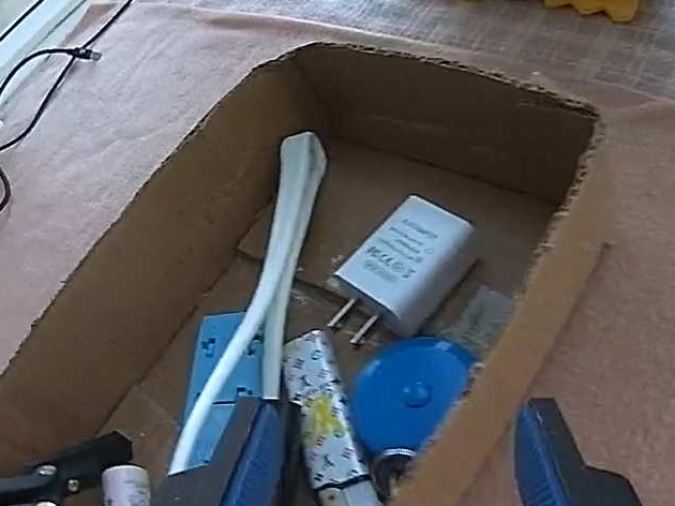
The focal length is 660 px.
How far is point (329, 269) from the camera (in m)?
0.288
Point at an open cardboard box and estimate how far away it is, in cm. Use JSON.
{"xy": [561, 251], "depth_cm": 20.3}
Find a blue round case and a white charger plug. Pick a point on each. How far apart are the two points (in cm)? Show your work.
Blue round case: at (408, 390), depth ≈ 22.7 cm
White charger plug: at (408, 265), depth ≈ 24.5 cm
Gap in the image plane ≈ 4.3 cm
Depth gap = 24.5 - 22.7 = 1.8 cm
Total distance = √(gap in the image plane² + depth gap²) = √(4.3² + 1.8²) = 4.7 cm
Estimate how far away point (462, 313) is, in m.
0.254
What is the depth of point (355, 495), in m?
0.217
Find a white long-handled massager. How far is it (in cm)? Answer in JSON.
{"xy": [283, 251], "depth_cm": 27.1}
